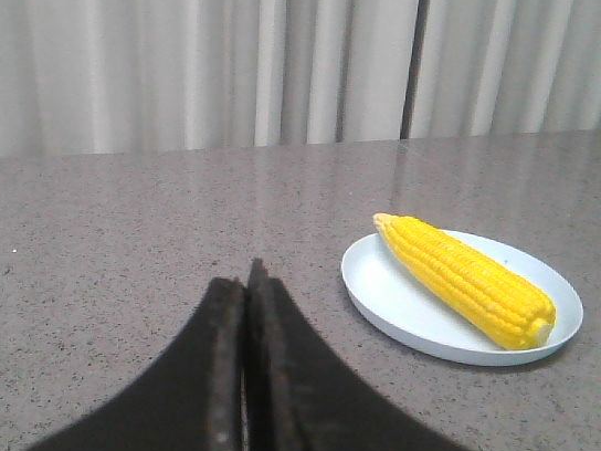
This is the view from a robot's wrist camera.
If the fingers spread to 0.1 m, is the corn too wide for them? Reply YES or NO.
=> NO
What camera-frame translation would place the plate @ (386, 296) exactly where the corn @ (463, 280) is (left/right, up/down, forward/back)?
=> right: 0.049 m / up: 0.020 m / back: 0.036 m
